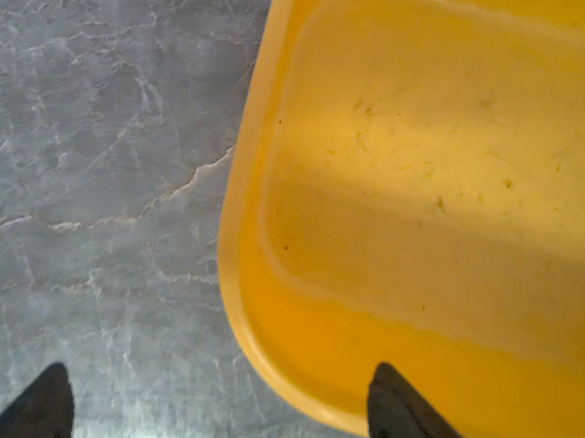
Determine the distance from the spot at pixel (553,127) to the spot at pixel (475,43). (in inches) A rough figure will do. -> Approximately 2 in.
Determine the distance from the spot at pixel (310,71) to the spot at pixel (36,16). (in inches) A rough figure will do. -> Approximately 5 in.
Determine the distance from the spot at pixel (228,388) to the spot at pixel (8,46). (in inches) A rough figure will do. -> Approximately 7 in.
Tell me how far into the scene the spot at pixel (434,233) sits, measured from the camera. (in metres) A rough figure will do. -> It's roughly 0.19 m from the lens.
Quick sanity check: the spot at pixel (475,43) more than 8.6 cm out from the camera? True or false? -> true
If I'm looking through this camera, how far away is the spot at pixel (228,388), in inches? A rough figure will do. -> 7 in from the camera.
